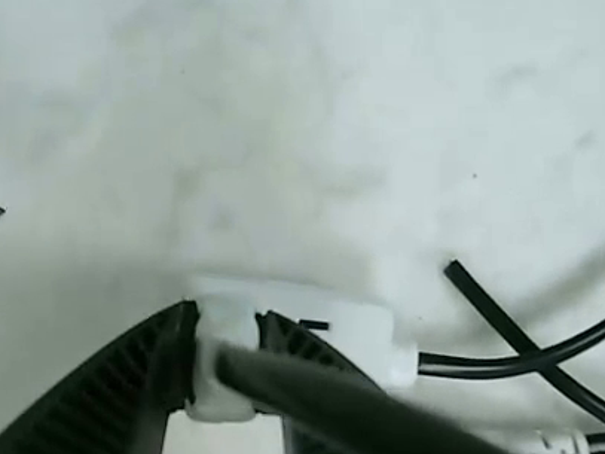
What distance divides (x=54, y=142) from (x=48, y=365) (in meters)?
0.058

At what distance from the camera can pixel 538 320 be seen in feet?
0.599

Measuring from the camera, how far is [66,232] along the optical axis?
17.0 cm

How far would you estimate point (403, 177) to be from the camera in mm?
186

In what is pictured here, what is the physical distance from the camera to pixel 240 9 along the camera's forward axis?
7.49 inches

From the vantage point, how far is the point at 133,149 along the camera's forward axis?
177 mm

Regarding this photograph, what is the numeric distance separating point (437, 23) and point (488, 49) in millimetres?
16

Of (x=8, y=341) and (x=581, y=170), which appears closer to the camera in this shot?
(x=8, y=341)

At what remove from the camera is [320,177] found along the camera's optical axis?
0.183 m

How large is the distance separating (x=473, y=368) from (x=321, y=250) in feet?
0.154

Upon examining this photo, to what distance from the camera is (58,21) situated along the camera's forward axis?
181 mm

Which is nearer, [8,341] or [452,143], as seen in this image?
[8,341]

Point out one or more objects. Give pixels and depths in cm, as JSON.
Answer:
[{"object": "small white two-prong plug", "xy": [226, 326], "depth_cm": 12.6}]

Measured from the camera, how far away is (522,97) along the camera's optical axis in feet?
0.640

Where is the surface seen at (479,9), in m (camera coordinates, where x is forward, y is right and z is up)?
(0.200, 0.050, 0.062)

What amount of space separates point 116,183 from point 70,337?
4.1 cm

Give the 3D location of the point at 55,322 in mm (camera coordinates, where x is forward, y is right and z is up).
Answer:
(164, -62, -24)
